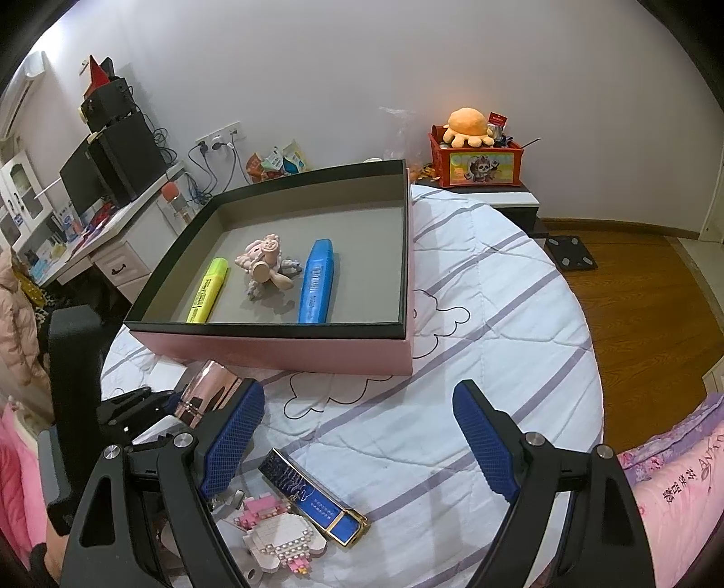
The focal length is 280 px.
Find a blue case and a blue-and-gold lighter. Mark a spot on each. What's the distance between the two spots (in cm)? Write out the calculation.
Blue case: at (320, 262), depth ≈ 25.4 cm
Blue-and-gold lighter: at (338, 521), depth ≈ 12.5 cm
Offset across the image ≈ 16.6 cm
Depth offset = 25.4 − 12.5 = 12.9 cm
Distance = √(offset across the image² + depth offset²) = √(16.6² + 12.9²) = 21.0 cm
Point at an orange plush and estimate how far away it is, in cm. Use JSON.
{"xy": [466, 123], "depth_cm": 75.2}
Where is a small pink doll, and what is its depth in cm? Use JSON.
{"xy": [260, 260], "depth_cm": 23.7}
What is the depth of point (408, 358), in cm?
17.2
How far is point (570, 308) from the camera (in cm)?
18.9
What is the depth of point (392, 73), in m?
0.76
